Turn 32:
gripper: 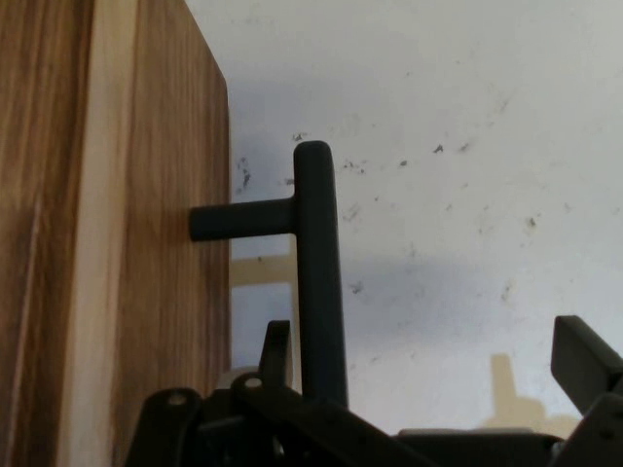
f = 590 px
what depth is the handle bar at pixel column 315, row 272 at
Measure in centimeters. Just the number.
20.6
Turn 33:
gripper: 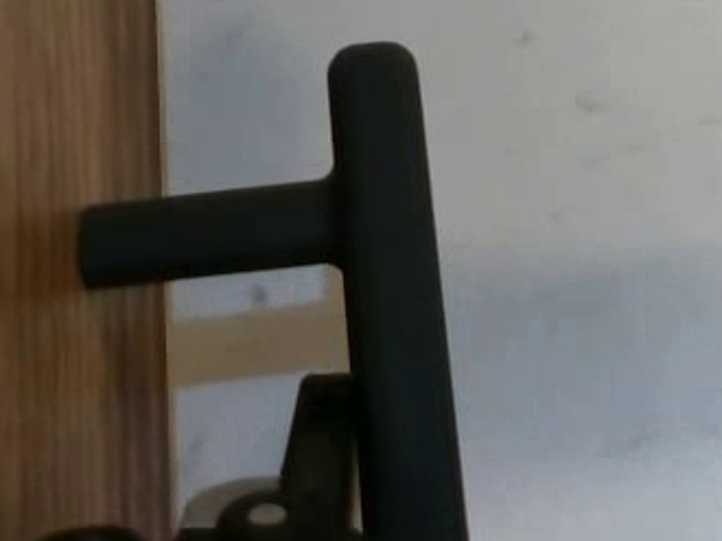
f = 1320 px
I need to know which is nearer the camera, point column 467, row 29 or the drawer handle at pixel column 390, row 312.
drawer handle at pixel column 390, row 312
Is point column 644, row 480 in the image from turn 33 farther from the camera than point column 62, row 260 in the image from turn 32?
yes
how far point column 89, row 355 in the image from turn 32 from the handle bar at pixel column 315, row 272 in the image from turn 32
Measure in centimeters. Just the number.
8.1
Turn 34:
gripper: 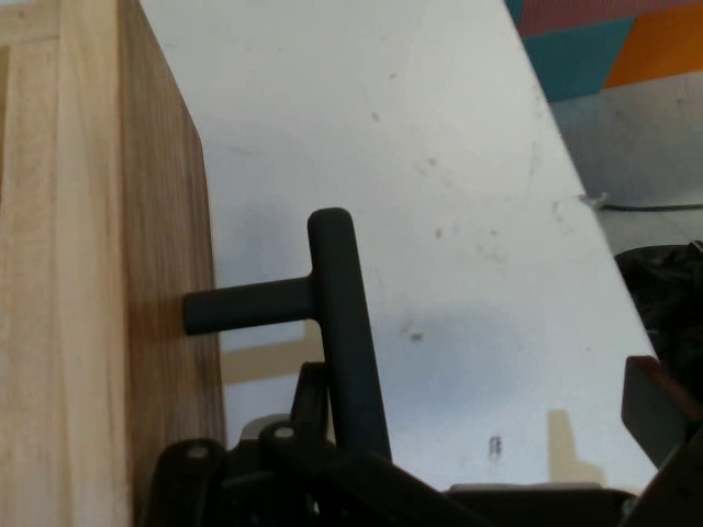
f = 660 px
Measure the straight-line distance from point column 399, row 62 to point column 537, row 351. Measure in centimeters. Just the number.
15.2
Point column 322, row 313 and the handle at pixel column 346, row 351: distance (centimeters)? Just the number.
1.5
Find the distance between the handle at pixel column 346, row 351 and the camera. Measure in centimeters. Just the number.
17.7
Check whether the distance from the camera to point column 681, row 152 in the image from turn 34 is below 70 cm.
no
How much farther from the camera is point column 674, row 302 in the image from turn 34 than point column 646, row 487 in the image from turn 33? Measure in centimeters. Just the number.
43.1
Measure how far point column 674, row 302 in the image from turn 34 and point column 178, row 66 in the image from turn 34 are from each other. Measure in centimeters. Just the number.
56.2
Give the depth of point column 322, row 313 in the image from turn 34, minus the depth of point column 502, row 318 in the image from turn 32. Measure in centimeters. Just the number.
-7.0
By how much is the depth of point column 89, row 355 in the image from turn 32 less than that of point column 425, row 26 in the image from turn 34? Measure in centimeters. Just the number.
17.2
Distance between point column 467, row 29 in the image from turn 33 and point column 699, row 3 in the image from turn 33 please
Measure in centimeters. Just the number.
5.0
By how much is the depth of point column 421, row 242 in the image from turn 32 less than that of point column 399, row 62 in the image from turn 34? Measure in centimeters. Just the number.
4.4
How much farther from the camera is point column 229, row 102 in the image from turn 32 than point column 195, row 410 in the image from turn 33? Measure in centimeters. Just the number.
5.2
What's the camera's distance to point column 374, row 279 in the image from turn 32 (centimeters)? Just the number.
27.3
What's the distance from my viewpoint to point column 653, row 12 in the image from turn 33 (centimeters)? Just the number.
28.0
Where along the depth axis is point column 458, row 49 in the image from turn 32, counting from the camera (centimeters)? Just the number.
30.6
